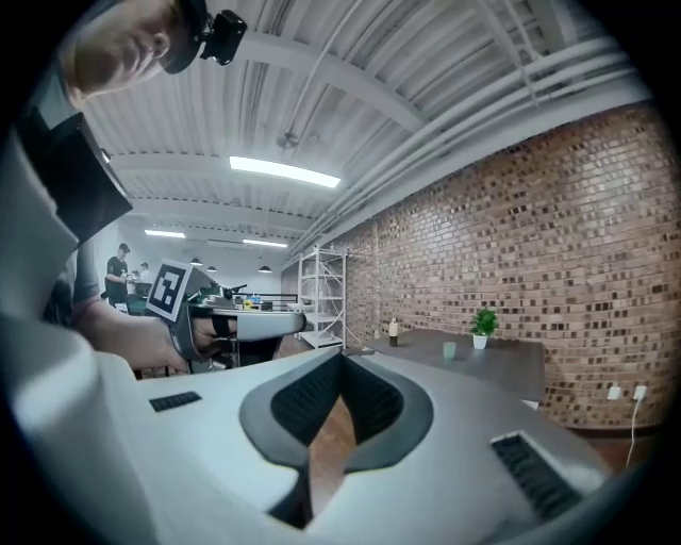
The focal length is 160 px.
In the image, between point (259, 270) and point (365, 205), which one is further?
point (259, 270)

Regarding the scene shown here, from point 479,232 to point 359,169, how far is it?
5.956 ft

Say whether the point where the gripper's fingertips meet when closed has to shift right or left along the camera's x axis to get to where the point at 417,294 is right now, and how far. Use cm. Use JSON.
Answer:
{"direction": "right", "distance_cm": 88.1}

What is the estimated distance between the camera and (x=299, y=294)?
141.02 inches

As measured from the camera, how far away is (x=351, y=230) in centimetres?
298.7

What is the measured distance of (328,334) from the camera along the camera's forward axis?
3.062 m

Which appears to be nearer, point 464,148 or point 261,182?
point 464,148

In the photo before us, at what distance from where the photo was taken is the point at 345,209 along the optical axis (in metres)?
2.619

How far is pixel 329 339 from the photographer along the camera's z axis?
112.96 inches

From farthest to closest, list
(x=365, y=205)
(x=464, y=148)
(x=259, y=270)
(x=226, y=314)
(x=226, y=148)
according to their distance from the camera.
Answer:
(x=259, y=270) > (x=365, y=205) > (x=226, y=148) > (x=464, y=148) > (x=226, y=314)

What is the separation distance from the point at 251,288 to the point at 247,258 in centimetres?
91.6

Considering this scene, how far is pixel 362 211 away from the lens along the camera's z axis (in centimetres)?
270.2

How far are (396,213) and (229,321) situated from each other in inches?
87.48

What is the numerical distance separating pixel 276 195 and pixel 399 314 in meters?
2.966

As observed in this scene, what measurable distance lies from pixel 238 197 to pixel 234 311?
3566 mm

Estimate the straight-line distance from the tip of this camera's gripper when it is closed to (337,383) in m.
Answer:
0.028

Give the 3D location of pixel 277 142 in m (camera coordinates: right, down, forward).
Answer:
(-0.550, -1.105, 1.139)

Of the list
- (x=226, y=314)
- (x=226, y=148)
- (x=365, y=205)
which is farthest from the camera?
(x=365, y=205)

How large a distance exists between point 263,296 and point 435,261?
458.1 cm

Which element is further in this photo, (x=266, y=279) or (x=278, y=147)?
(x=266, y=279)

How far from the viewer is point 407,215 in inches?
73.66

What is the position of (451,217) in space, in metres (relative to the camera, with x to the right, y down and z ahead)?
(1.111, -0.501, 1.367)

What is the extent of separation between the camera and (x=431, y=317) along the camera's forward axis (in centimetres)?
150.2

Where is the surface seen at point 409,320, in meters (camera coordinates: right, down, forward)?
(0.813, 0.623, 1.747)

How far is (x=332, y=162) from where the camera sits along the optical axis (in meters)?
2.024

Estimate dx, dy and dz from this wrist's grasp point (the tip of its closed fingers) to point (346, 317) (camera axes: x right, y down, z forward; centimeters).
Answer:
(12.9, 89.3, 285.5)

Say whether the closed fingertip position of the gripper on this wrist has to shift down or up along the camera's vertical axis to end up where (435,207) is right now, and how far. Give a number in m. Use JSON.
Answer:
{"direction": "up", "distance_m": 0.713}
